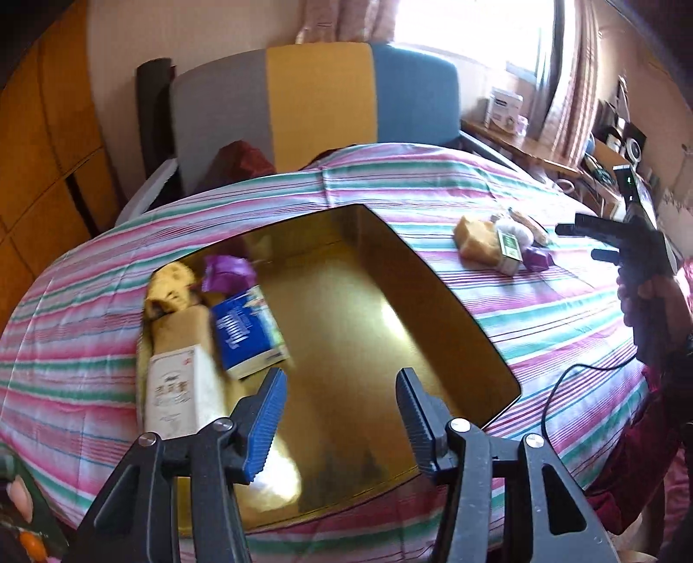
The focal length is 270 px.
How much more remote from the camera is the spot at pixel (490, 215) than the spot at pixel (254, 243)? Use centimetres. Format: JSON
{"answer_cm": 12.3}
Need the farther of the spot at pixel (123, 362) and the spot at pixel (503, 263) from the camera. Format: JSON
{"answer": "spot at pixel (503, 263)"}
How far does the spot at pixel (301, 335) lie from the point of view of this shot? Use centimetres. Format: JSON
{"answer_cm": 26.0}
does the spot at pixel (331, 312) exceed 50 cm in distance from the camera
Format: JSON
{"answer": false}
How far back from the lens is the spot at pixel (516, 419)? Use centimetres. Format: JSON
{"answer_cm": 19.0}
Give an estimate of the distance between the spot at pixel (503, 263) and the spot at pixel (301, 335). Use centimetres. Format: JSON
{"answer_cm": 27.8}
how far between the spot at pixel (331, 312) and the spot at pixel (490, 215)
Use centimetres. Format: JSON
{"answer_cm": 36.7}
